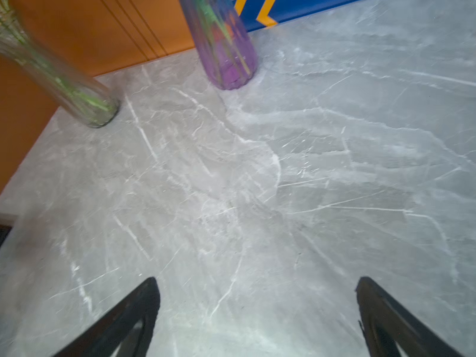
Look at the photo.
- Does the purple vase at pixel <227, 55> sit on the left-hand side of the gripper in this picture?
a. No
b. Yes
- b.
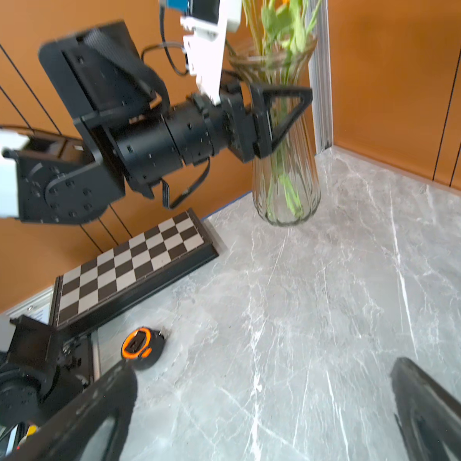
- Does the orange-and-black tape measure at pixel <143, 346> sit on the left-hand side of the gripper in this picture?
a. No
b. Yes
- b.
